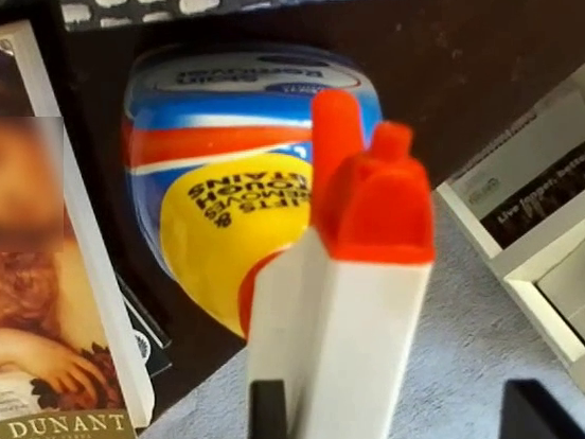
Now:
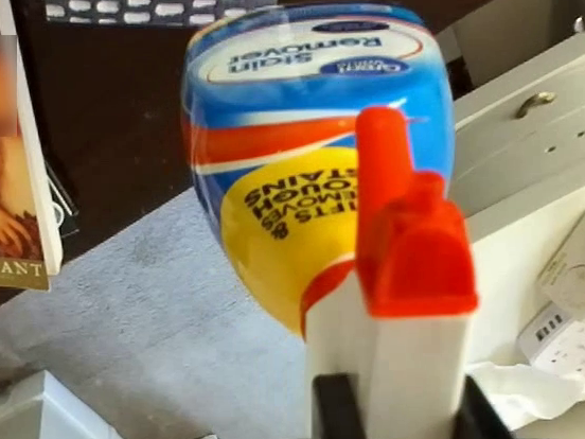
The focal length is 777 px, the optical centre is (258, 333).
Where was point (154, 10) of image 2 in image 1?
out of view
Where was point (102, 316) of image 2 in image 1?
out of view
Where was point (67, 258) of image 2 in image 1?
[161, 403]
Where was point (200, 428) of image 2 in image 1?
out of view
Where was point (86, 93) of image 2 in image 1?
hidden
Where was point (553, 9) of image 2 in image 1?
out of view
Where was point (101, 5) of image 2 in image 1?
out of view
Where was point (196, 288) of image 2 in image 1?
hidden
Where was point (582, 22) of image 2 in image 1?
out of view
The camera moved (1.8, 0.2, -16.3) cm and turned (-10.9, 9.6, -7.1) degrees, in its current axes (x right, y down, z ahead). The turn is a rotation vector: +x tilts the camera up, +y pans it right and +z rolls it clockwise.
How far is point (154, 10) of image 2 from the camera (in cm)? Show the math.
In image 1: out of view, so can't triangulate
Depth by eye ≈ 37.2 cm
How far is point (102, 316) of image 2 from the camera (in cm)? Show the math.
In image 1: out of view, so can't triangulate
Depth by eye ≈ 181.3 cm
